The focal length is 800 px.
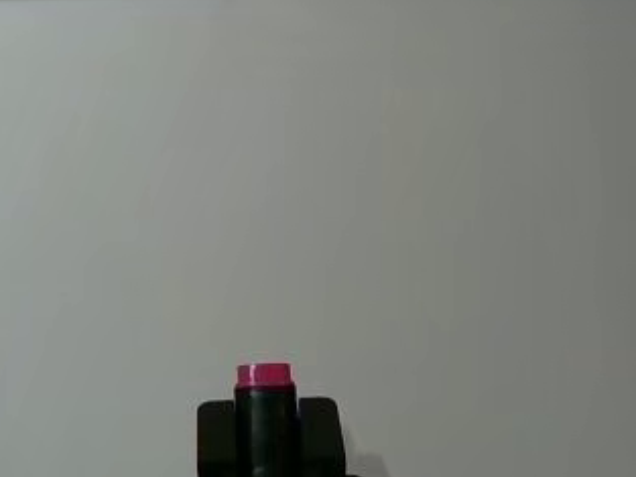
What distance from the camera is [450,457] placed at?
0.29 m

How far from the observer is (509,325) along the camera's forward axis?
31.8cm

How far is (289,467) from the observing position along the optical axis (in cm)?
15.6

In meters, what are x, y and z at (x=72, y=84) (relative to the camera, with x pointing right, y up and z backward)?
(-0.119, 0.075, -0.376)

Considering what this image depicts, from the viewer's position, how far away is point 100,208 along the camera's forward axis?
0.34 m

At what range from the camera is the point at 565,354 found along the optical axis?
31.3 centimetres

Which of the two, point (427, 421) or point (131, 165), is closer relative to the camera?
point (427, 421)

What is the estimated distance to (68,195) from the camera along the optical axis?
13.59 inches

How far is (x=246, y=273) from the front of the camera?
329 mm

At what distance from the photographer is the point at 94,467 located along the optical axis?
0.29 meters

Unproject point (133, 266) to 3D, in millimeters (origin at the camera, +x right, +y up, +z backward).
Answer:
(-77, -12, -329)

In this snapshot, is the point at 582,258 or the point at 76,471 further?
the point at 582,258

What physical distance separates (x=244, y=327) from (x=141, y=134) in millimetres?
108

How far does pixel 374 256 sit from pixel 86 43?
0.600 feet

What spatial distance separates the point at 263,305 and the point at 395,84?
128 millimetres

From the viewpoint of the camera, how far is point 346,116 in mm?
368

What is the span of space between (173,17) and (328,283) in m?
0.17

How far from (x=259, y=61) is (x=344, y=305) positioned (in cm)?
13.4

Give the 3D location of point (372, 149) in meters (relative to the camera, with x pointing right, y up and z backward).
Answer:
(0.024, 0.040, -0.360)

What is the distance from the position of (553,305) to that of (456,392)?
0.180 ft

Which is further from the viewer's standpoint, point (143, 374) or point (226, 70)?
point (226, 70)
